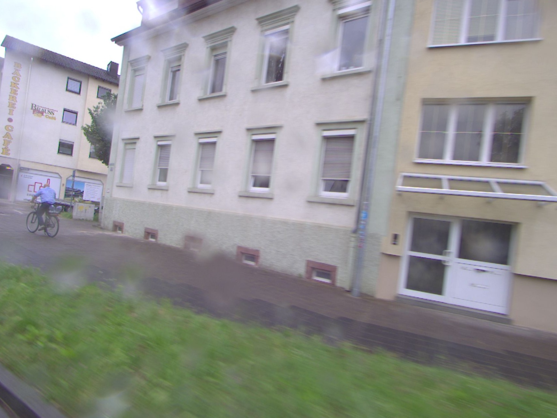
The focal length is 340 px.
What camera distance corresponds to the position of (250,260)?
10891mm

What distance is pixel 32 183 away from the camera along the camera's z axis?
29701 mm

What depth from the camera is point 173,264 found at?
901 cm

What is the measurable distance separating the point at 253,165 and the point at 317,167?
8.22ft

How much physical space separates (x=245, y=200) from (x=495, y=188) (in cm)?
682

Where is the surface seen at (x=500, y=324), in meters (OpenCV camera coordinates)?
(4.63, 2.33, 7.27)

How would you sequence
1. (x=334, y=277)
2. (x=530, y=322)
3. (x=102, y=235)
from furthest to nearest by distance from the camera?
(x=102, y=235) > (x=334, y=277) > (x=530, y=322)

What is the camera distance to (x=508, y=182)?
7501 millimetres

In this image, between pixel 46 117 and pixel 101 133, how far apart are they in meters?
12.8

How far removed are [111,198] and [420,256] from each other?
13.9 m

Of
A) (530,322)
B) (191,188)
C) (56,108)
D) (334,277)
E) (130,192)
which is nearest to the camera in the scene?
(530,322)

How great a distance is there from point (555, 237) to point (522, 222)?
0.62 metres

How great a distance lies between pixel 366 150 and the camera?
890 cm

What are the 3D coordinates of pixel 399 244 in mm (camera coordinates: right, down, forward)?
(2840, 815, 8175)

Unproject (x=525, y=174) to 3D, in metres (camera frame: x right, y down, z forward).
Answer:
(5.22, -0.70, 7.46)

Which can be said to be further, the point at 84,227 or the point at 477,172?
the point at 84,227

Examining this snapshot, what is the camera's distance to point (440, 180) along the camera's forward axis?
26.2ft

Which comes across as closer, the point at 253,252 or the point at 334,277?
the point at 334,277

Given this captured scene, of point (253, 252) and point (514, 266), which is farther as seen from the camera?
point (253, 252)

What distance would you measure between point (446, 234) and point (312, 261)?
338 cm

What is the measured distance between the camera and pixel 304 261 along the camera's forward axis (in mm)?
9606

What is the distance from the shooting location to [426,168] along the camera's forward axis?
8.13 metres

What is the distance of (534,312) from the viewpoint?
23.9 feet
